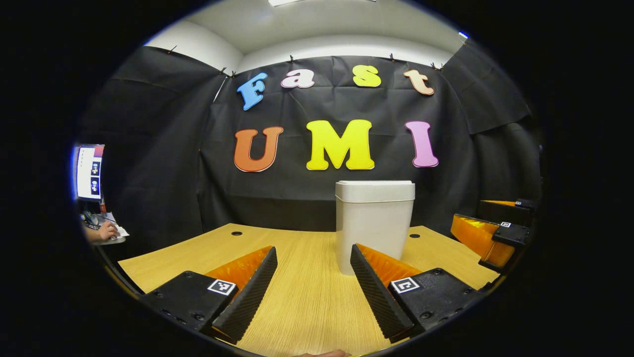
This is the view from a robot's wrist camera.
The light wooden desktop at pixel column 307, row 292 — depth? Answer: 0.272 m
Estimate the camera's range to the point at column 438, row 223. Answer: 0.674 m
Is the point at column 402, row 258 at a shallower depth than the point at column 383, row 191? Write 1 for yes and 0 for no. Answer: 0
